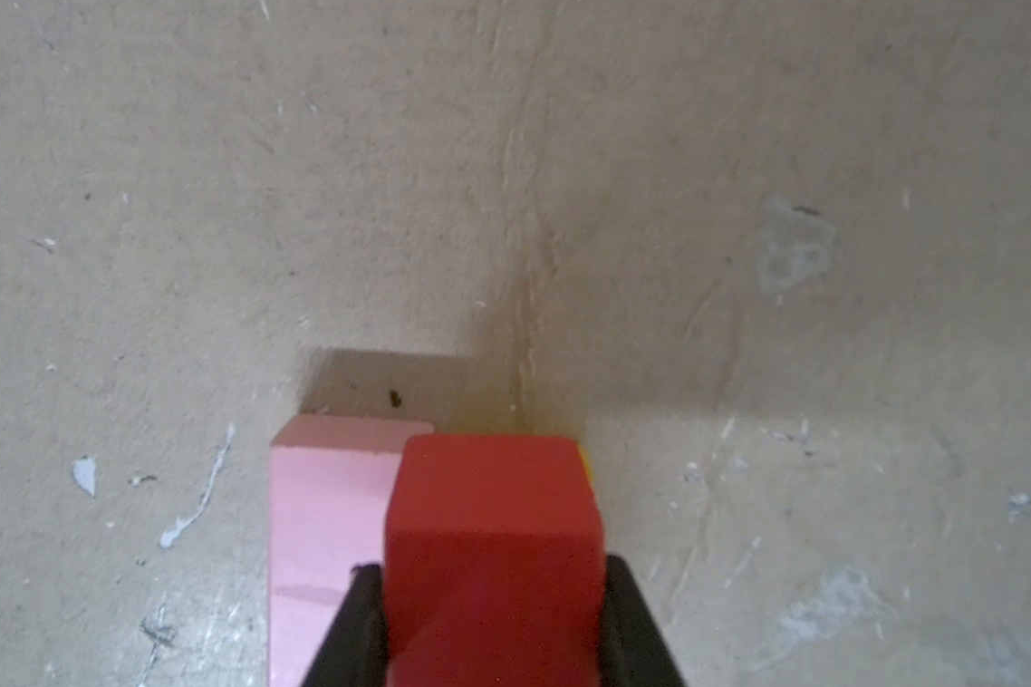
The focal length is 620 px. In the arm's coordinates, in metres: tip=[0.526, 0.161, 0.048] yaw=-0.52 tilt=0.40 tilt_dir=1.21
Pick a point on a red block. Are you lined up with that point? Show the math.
Red block: at (494, 541)
Spot straight below the gripper: (470, 603)
Error right in the image ≈ 0.004 m
Error up in the image ≈ 0.016 m
Image right, in the arm's axes = (cos(yaw), sin(yaw)) = (cos(-0.52), sin(-0.52)) = (0.868, -0.497)
Image up, in the arm's axes = (-sin(yaw), cos(yaw)) = (0.497, 0.868)
Move = error right × image right + error up × image up = 0.004 × (0.868, -0.497) + 0.016 × (0.497, 0.868) = (0.011, 0.012) m
Goal = tip + move = (0.526, 0.161) + (0.011, 0.012) = (0.537, 0.173) m
Length of the move = √(0.011² + 0.012²) = 0.016 m
Lined up (within 0.02 m)? 0.016 < 0.02, so yes
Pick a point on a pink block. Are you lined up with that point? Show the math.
Pink block: at (331, 454)
Spot straight below the gripper: (470, 603)
Error right in the image ≈ -0.027 m
Error up in the image ≈ 0.015 m
Image right, in the arm's axes = (cos(yaw), sin(yaw)) = (cos(-0.52), sin(-0.52)) = (0.868, -0.497)
Image up, in the arm's axes = (-sin(yaw), cos(yaw)) = (0.497, 0.868)
Move = error right × image right + error up × image up = -0.027 × (0.868, -0.497) + 0.015 × (0.497, 0.868) = (-0.016, 0.026) m
Goal = tip + move = (0.526, 0.161) + (-0.016, 0.026) = (0.510, 0.187) m
Length of the move = √((-0.016)² + 0.026²) = 0.031 m
Lined up (within 0.02 m)? 0.031 ≥ 0.02, so no
